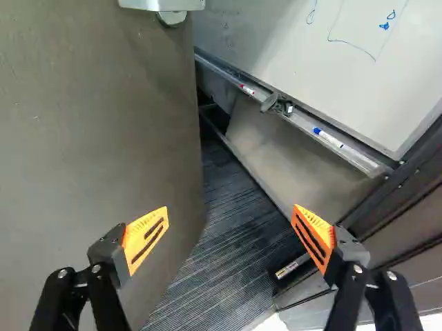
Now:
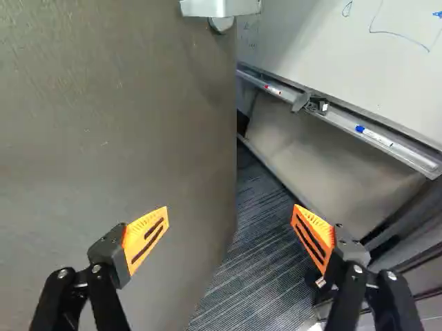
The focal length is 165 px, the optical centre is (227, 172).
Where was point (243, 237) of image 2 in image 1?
[214, 231]
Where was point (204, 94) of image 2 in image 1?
[156, 84]
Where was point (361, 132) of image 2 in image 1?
[317, 134]
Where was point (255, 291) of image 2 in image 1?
[219, 283]
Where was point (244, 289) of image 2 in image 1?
[209, 281]
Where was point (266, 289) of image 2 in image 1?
[230, 281]
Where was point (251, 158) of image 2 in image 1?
[229, 156]
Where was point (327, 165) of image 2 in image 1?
[295, 165]
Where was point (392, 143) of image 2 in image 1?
[342, 144]
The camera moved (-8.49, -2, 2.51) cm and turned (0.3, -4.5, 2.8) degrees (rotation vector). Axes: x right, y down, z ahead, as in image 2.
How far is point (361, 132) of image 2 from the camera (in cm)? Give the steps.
In image 1: (317, 134)
Lens distortion: small
With the camera's turn undone = (317, 134) rotated by (-0.3, 4.5, -2.8) degrees = (332, 128)
Disparity in x = 332 − 361 = -29 px
Pixels from centre = 332 − 227 = 105 px
Depth = (focal length × move right − pixels from centre × move ahead) / disparity = (165 × (-8.49) − 105 × 2.51) / (-29) = (-1400.85 − 263.55) / (-29) = -1664.4 / (-29) = 57.4 cm
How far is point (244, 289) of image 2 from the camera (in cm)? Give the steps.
In image 1: (209, 281)
Lens distortion: small
With the camera's turn undone = (209, 281) rotated by (-0.3, 4.5, -2.8) degrees = (227, 282)
Disparity in x = 227 − 244 = -17 px
Pixels from centre = 227 − 227 = 0 px
Depth = (focal length × move right − pixels from centre × move ahead) / disparity = (165 × (-8.49) − 0 × 2.51) / (-17) = (-1400.85 − 0) / (-17) = -1400.85 / (-17) = 82.4 cm
